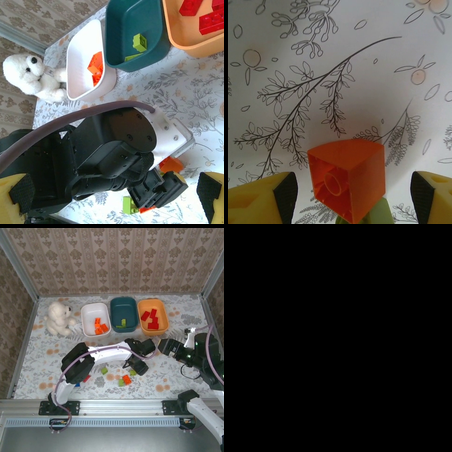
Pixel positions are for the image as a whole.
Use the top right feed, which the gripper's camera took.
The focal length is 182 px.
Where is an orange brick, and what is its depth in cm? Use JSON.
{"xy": [346, 180], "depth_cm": 8.6}
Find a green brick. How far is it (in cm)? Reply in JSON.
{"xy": [375, 215], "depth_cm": 9.7}
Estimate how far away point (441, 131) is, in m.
0.110
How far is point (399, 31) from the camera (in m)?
0.093
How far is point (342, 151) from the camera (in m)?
0.096
